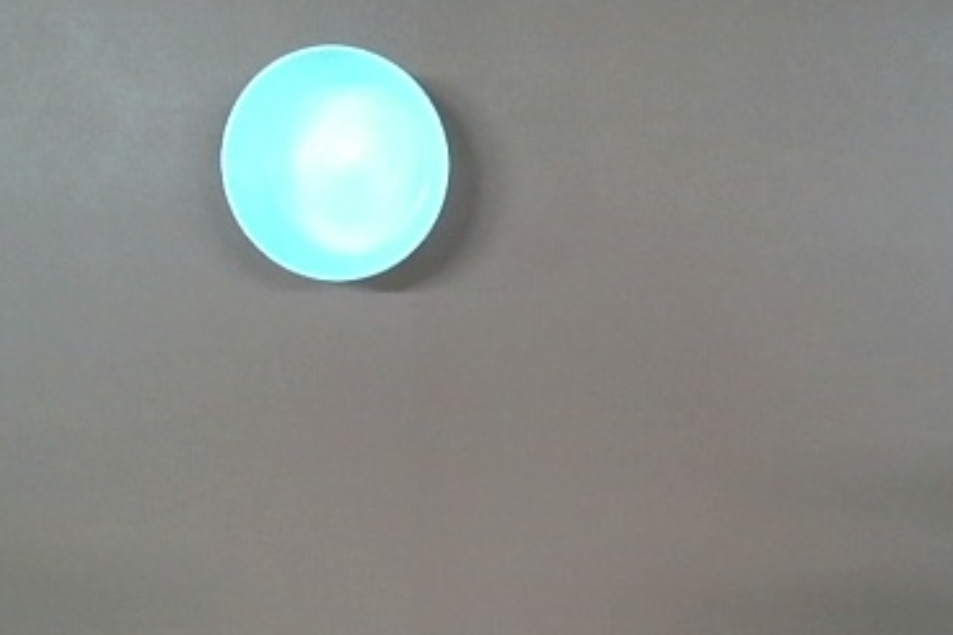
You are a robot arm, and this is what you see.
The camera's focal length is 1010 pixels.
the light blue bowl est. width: 121 mm.
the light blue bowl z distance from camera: 552 mm.
